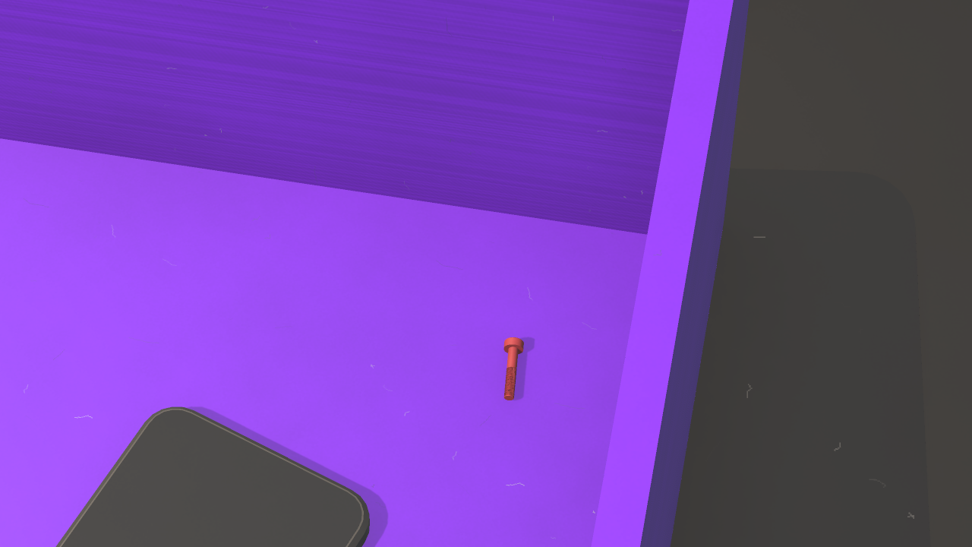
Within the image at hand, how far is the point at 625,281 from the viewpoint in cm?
94.0

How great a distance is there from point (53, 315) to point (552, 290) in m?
0.15

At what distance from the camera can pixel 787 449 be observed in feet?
3.00

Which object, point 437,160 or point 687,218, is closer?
point 687,218

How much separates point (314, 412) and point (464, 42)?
0.384ft

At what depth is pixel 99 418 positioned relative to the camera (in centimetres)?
91.5

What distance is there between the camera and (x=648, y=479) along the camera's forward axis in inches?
25.89

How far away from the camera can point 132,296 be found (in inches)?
36.90

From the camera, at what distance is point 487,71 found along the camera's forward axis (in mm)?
894

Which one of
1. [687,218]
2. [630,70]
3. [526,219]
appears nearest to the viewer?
[687,218]

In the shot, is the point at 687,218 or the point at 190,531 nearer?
the point at 687,218

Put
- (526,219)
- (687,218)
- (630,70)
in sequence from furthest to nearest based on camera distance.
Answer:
(526,219) > (630,70) > (687,218)

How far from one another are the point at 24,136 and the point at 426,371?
0.479 feet

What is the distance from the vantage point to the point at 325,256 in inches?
37.20

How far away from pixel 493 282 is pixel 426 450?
0.06 metres

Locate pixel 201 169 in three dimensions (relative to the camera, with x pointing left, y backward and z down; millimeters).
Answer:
(85, -961, -31)

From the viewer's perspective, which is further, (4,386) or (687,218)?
(4,386)

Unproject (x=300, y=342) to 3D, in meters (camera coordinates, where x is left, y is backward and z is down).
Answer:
(0.054, -0.929, 0.020)

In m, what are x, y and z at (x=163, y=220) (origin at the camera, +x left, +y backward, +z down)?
(0.096, -0.952, -0.016)

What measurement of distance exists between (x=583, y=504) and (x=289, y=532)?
0.273ft

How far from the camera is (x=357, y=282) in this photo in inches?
37.01

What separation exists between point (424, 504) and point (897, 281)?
158 mm

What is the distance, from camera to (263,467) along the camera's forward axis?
89.7cm
